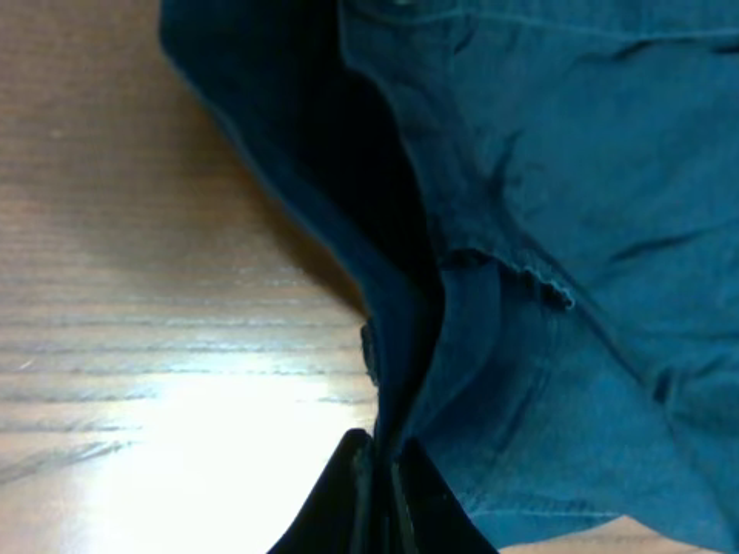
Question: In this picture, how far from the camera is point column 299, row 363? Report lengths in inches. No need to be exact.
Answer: 7 in.

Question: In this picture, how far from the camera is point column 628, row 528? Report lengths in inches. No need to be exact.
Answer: 9 in.

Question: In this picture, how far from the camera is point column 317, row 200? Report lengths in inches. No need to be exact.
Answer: 7 in.

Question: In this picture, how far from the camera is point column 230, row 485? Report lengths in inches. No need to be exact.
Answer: 7 in.

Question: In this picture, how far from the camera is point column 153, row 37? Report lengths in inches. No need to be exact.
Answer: 6 in.

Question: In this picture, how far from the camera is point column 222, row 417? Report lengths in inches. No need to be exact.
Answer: 7 in.

